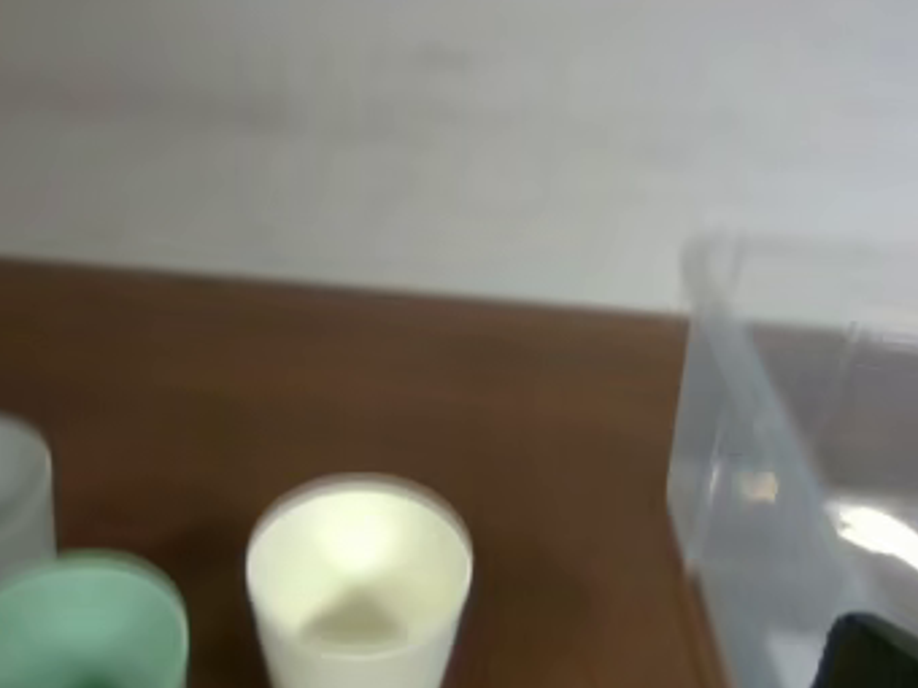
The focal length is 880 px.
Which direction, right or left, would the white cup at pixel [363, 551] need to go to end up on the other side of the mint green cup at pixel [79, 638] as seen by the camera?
Left
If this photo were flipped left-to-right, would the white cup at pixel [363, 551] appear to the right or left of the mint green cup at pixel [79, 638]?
Left
